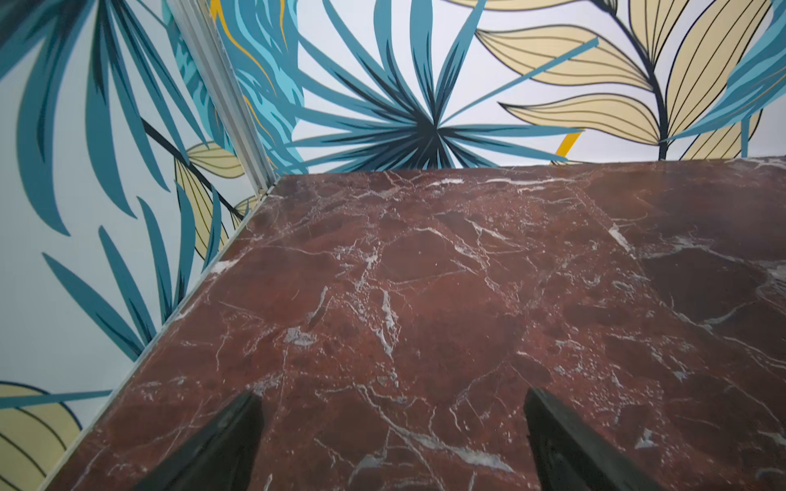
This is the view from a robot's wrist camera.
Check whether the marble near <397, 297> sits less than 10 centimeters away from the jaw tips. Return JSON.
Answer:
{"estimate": false}
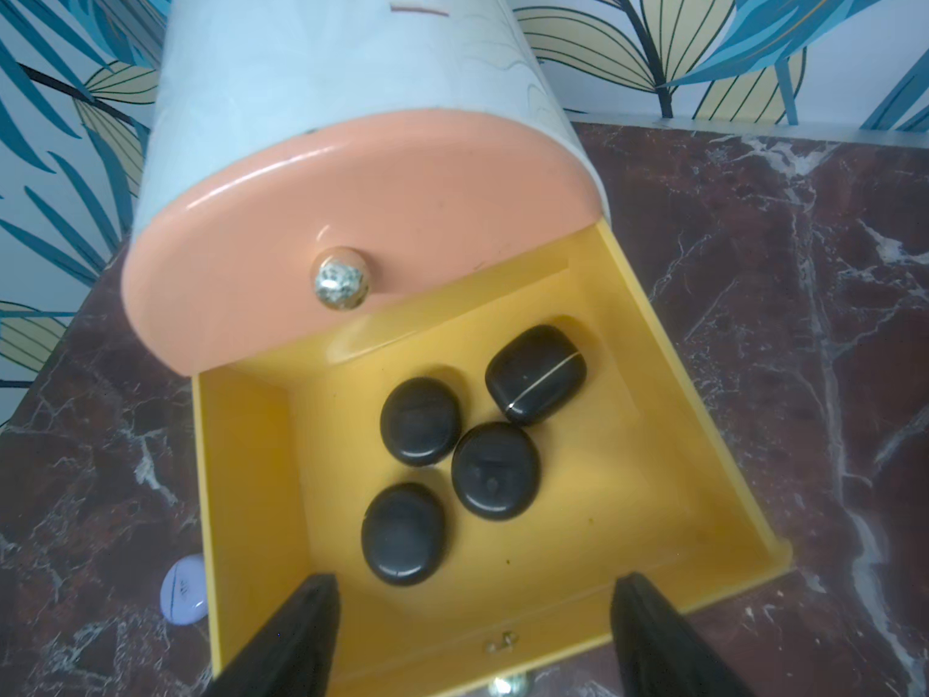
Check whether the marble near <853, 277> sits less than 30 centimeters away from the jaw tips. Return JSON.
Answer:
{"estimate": false}
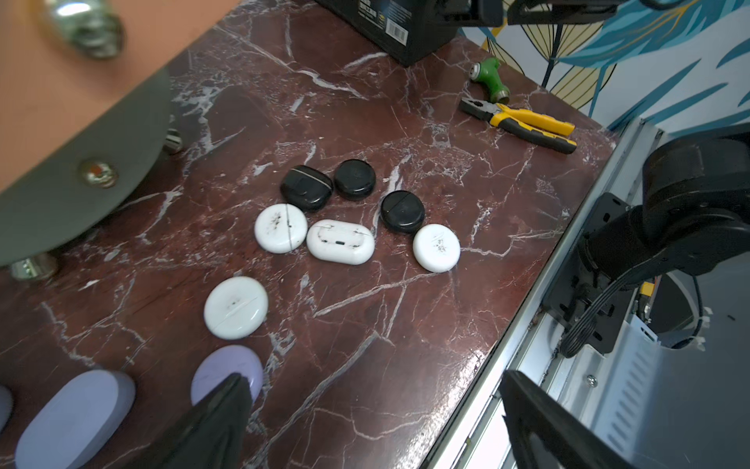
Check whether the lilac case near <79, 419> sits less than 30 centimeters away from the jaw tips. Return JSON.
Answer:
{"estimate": true}
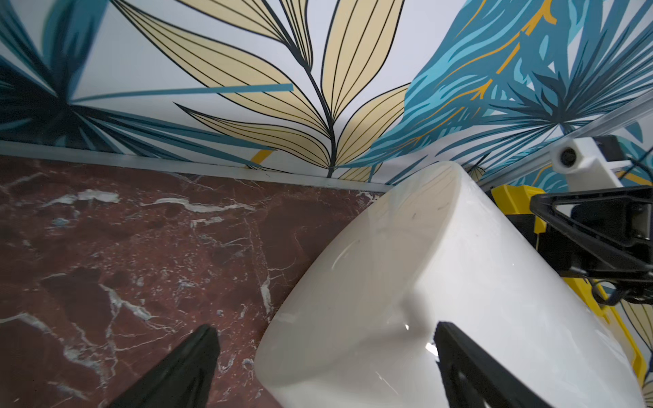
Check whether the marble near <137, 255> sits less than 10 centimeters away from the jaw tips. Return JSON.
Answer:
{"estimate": false}
